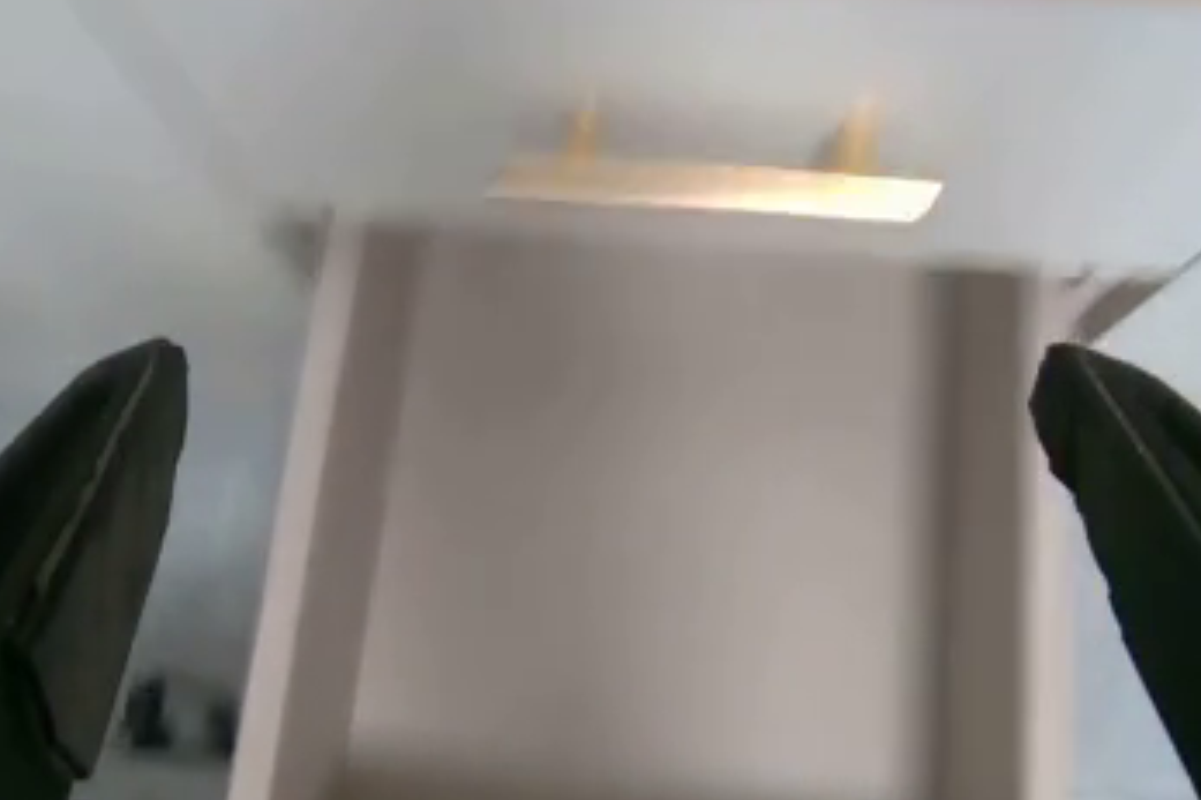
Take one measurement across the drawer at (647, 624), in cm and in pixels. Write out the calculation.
Real size: about 36.8 cm
Edges: (264, 601), (1068, 651)
Size in pixels = sqrt((1068 - 264)^2 + (651 - 601)^2) = 806 px
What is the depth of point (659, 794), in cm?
61.8
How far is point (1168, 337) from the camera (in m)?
0.503
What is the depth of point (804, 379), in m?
0.649
